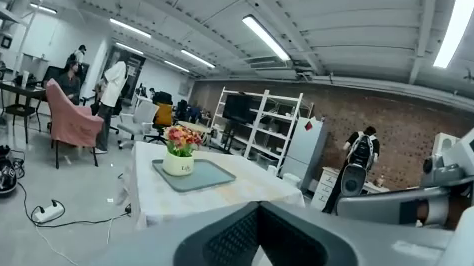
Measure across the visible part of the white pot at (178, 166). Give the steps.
Physical size ~ 12.0 cm
Opposite edges: (163, 162), (193, 168)
Size in pixels = sqrt((193 - 163)**2 + (168 - 162)**2) = 31 px
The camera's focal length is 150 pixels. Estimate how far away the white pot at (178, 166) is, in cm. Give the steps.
Distance from the camera = focal length * physical size / size in pixels = 150 * 12.0 / 31 = 58.1 cm
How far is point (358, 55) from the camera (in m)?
2.363
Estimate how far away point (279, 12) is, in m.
1.953
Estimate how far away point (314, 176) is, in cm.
319.3
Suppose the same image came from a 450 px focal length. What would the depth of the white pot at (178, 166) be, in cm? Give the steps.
Distance from the camera = focal length * physical size / size in pixels = 450 * 12.0 / 31 = 174.2 cm
